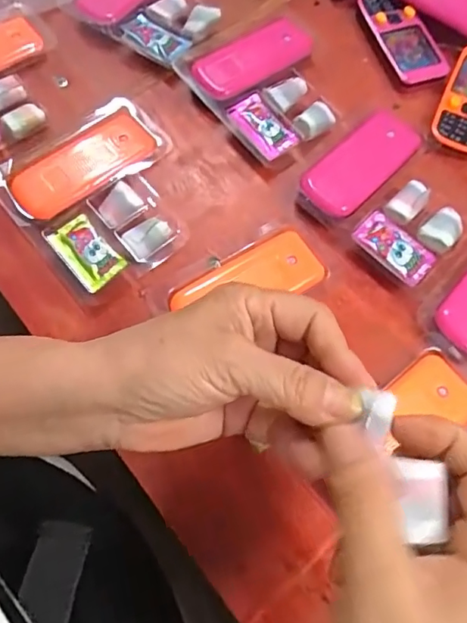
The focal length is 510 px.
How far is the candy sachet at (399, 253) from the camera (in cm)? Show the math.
Opposite edges: (361, 222), (426, 275)
True size across the view ≈ 5.8 cm
Size in pixels = √((426 - 361)² + (275 - 222)²) = 84 px
Depth = focal length × true size / size in pixels = 510 × 5.8 / 84 = 35.2 cm
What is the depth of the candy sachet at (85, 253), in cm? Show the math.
Opposite edges: (63, 225), (110, 280)
True size across the view ≈ 5.0 cm
Size in pixels = √((110 - 63)² + (280 - 225)²) = 72 px
Depth = focal length × true size / size in pixels = 510 × 5.0 / 72 = 35.4 cm
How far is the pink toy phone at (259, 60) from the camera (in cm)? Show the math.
Opposite edges: (199, 85), (306, 33)
True size across the view ≈ 9.9 cm
Size in pixels = √((306 - 199)² + (85 - 33)²) = 119 px
Depth = focal length × true size / size in pixels = 510 × 9.9 / 119 = 42.4 cm
